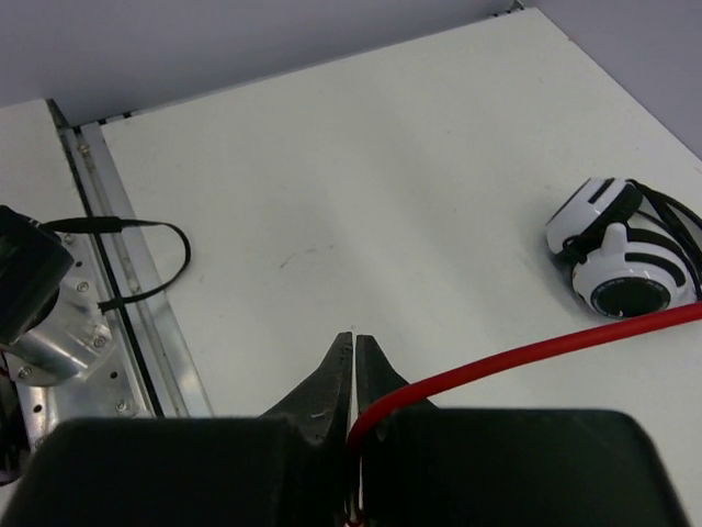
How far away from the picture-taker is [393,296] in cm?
44.2

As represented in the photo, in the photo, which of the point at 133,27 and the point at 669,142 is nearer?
the point at 133,27

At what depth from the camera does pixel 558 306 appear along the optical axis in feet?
1.500

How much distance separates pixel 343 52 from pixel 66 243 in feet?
1.497

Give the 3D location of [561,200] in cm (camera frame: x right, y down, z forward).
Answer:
(25.1, -8.1, 52.6)

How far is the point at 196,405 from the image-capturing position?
1.230 feet

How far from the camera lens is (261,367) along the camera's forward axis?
0.396 m

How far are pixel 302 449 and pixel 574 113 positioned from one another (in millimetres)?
682

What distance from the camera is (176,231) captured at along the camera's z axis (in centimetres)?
42.5

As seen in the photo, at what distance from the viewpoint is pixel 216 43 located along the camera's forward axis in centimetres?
53.7

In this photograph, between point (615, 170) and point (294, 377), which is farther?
point (615, 170)

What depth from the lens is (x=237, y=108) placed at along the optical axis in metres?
0.539

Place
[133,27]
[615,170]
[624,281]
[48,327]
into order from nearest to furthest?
[48,327]
[624,281]
[133,27]
[615,170]

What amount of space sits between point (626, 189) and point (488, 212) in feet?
0.463

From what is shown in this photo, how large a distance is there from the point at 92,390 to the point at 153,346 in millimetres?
59

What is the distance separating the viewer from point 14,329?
265 millimetres

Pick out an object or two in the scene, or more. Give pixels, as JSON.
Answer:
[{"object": "cord", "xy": [527, 357]}]

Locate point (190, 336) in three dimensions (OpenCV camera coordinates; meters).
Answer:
(-0.155, 0.065, 0.402)
